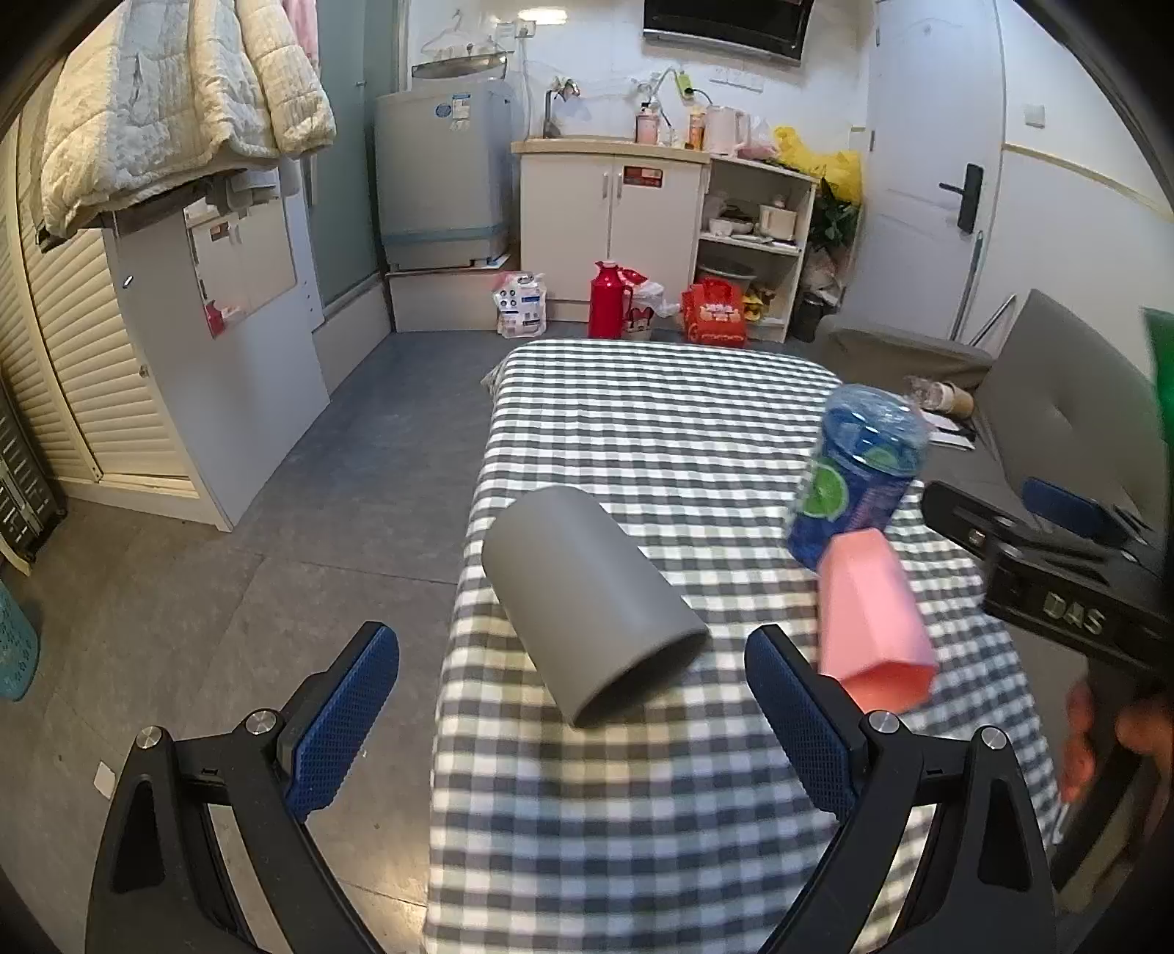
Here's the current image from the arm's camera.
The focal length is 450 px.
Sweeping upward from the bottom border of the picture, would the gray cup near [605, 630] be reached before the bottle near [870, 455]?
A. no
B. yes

B. yes

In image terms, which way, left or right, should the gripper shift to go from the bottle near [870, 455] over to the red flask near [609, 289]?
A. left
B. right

A. left

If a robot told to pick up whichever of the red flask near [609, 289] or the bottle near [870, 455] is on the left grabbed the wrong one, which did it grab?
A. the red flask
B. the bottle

B. the bottle

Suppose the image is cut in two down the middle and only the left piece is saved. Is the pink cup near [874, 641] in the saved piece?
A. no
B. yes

A. no

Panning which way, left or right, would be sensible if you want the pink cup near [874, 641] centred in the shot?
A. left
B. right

B. right

